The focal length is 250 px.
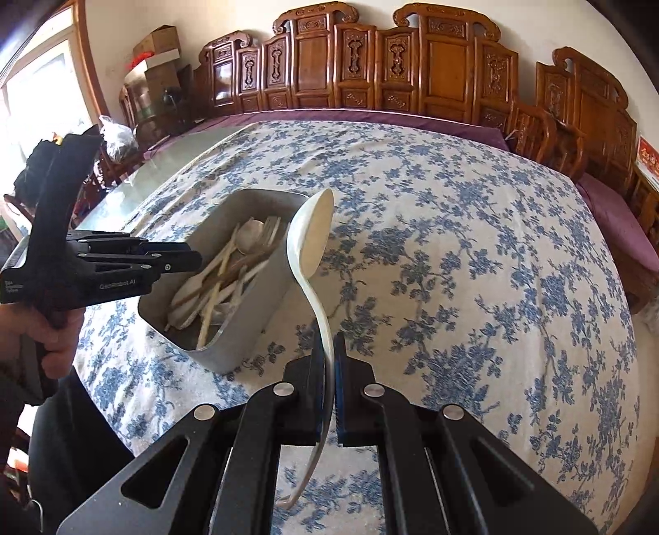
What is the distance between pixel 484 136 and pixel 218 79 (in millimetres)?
1716

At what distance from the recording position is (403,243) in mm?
293

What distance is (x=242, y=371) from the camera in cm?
21.2

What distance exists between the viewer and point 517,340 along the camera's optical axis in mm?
197

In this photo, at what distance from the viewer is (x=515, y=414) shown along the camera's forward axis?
15.3cm

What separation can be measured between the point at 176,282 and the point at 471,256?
34.8 cm

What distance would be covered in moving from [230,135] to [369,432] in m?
0.823

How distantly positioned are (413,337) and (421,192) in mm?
239

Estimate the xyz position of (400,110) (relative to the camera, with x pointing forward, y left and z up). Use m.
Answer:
(1.012, -0.358, 0.823)

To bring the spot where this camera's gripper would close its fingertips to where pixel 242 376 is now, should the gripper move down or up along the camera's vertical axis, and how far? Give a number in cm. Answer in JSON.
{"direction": "down", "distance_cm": 5.4}

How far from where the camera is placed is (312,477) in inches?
5.92

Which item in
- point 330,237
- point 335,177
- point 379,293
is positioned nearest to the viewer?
point 379,293

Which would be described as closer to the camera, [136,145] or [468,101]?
[468,101]

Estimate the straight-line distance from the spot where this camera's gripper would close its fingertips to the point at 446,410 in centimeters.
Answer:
7.3

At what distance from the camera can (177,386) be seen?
0.667 feet

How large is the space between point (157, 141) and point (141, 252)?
1777mm

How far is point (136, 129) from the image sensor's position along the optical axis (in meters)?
1.141

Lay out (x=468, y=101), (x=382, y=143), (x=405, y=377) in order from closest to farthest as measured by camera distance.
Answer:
(x=405, y=377), (x=382, y=143), (x=468, y=101)

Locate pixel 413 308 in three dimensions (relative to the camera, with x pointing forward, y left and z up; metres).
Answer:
(0.237, -0.083, -0.030)

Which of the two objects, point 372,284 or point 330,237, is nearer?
point 372,284

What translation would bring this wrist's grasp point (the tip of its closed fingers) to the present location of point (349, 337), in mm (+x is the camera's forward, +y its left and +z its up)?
(96, -18, -18)

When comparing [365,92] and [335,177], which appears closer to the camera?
[335,177]

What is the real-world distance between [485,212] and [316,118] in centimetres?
97.7

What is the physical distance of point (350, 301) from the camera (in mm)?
250

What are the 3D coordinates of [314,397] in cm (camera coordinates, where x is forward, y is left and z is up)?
(7.8, 0.5, -4.0)

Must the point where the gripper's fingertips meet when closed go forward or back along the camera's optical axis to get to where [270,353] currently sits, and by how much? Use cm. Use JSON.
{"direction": "forward", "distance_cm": 9.3}

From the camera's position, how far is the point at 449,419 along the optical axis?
0.062 metres
